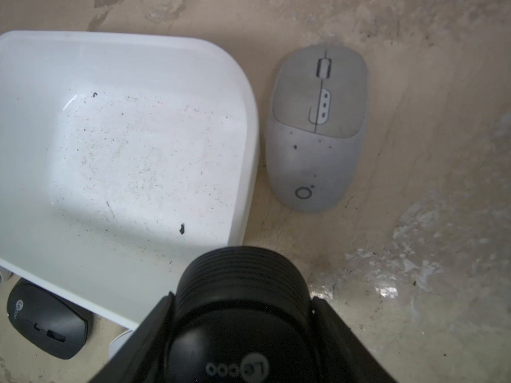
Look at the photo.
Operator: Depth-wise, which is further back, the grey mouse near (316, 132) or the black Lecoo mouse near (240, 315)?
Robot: grey mouse
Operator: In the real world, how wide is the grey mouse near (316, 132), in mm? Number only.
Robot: 61
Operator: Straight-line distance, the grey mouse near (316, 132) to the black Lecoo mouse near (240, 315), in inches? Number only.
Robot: 4.1
